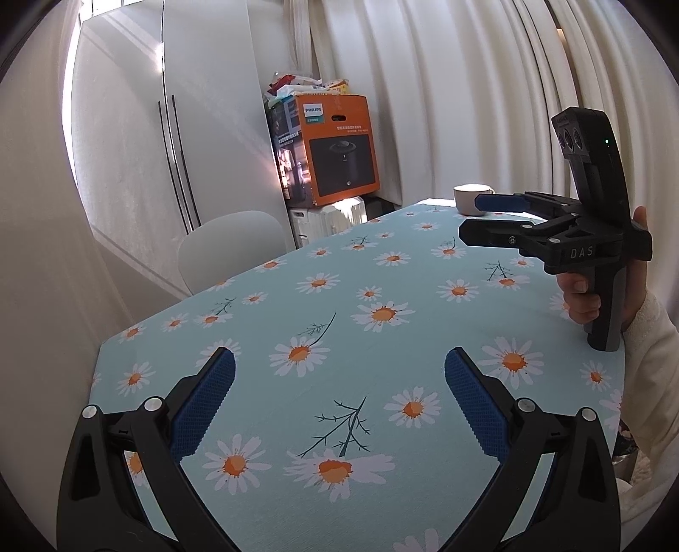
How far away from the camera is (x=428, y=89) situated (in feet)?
2.92

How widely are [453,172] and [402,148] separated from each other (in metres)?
0.31

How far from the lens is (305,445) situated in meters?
0.16

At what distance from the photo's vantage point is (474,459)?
0.405 feet

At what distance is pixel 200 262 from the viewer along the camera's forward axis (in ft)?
2.52

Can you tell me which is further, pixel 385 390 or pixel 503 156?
pixel 503 156

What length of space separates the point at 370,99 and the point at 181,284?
53.34 inches

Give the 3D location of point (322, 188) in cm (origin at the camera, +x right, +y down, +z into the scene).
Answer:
(-7.4, -39.3, 113.2)

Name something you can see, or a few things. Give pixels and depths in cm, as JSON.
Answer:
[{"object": "light blue daisy cloth", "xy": [361, 289], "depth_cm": 35.9}]

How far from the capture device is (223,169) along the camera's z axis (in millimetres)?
1056

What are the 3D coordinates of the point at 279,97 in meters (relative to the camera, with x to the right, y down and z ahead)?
(-0.283, -0.845, 1.006)

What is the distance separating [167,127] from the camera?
822 mm

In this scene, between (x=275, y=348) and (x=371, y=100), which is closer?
(x=275, y=348)

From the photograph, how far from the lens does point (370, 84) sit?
3.720 ft

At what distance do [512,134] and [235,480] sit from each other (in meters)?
1.17

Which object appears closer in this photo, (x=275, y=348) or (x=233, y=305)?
(x=275, y=348)

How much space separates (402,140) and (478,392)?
1323mm

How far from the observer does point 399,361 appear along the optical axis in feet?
0.74
